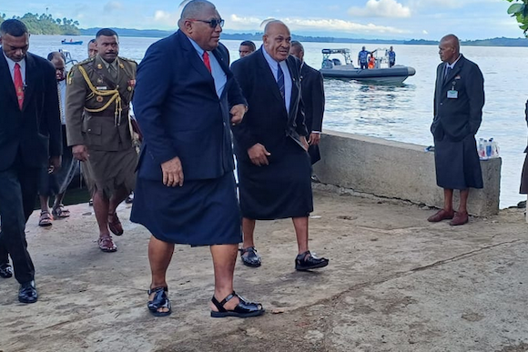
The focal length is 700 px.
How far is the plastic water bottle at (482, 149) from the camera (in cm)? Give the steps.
Endpoints: (481, 137), (482, 159)
Physical size ≈ 21.9 cm
Size in the image = √((482 - 481)² + (159 - 137)²) = 22 px
Depth = focal length · physical size / size in the image = 700 · 21.9 / 22 = 696.8 cm
